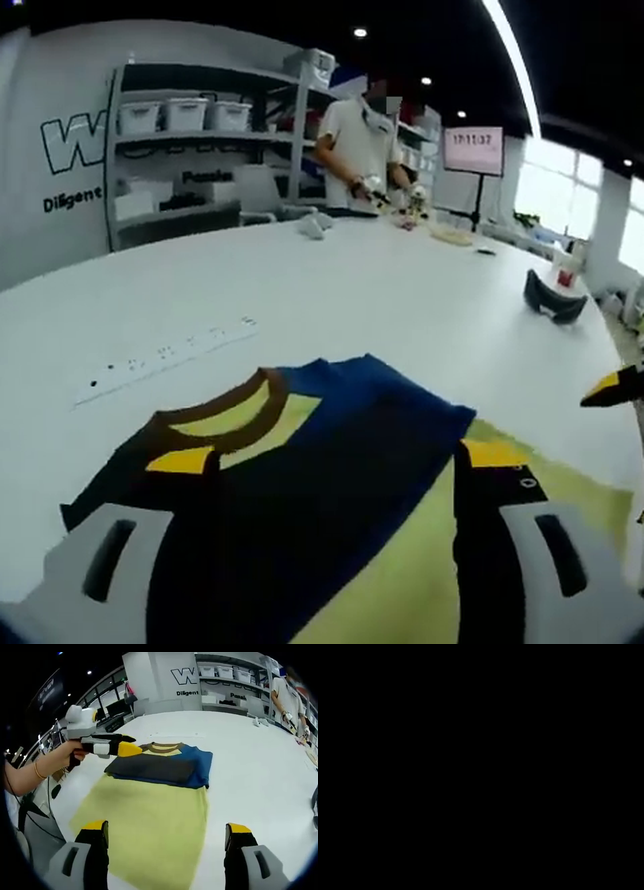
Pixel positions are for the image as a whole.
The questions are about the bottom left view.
At what distance from the camera does point <235, 752> appear?
[A] 6 inches [B] 3 inches [C] 12 inches
[C]
Please tell me the depth of the yellow-green template near <149, 825> as seen from the camera.
[A] 14 inches [B] 4 inches [C] 7 inches [D] 25 inches
[C]
From the camera's point of view, which is nearer: point <189, 858> or point <106, 807>?
[A] point <189, 858> [B] point <106, 807>
[A]
